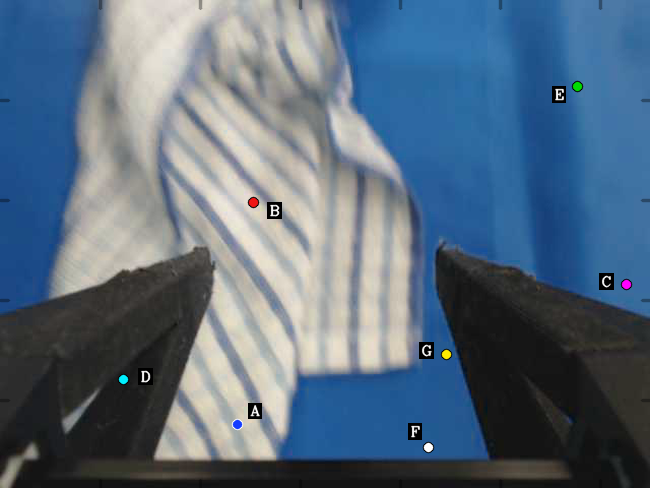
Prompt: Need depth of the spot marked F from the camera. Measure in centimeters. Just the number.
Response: 27.8

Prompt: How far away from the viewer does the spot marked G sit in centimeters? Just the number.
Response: 29.4

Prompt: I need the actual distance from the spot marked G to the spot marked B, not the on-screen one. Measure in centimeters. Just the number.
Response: 11.3

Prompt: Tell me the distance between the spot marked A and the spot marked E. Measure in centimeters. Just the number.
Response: 24.1

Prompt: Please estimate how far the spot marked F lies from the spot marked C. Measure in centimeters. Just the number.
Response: 12.0

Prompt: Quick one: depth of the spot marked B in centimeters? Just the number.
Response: 30.1

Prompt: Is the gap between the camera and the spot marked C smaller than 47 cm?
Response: yes

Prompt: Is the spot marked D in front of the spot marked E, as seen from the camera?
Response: yes

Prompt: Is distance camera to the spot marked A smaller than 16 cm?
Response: no

